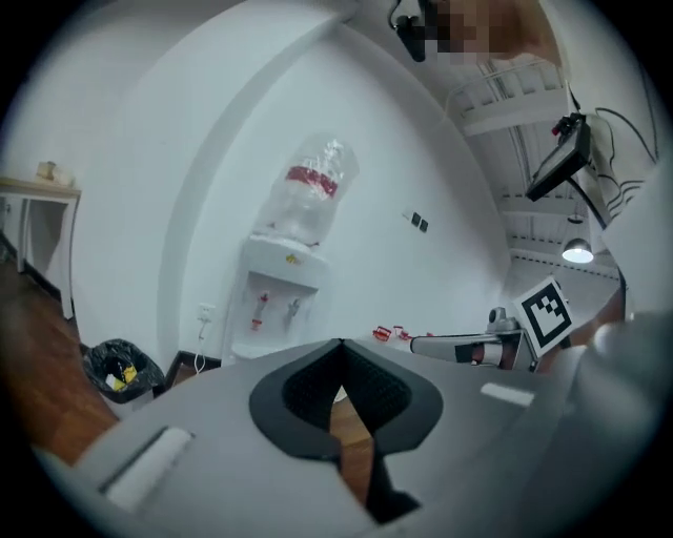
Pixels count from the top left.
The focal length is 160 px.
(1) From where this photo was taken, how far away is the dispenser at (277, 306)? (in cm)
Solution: 52.5 centimeters
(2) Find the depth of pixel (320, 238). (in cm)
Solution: 64.1 centimeters
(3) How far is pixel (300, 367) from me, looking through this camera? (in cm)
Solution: 7.3 centimeters
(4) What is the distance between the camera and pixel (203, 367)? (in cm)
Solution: 65.2 centimeters
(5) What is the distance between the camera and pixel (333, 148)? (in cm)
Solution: 51.4 centimeters
